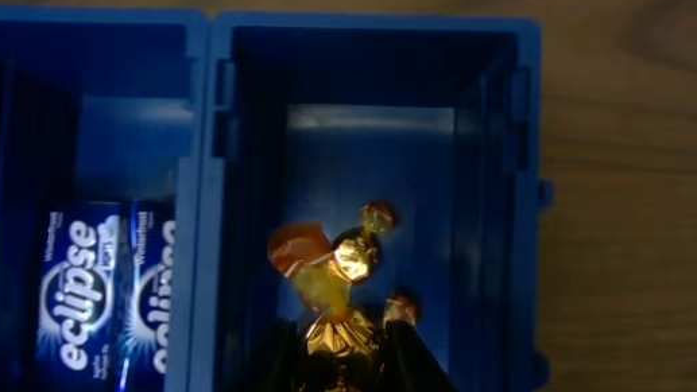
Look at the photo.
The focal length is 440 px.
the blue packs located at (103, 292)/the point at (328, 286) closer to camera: the point at (328, 286)
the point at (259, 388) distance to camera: 7 cm
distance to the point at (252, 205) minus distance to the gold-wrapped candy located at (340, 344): 8 cm
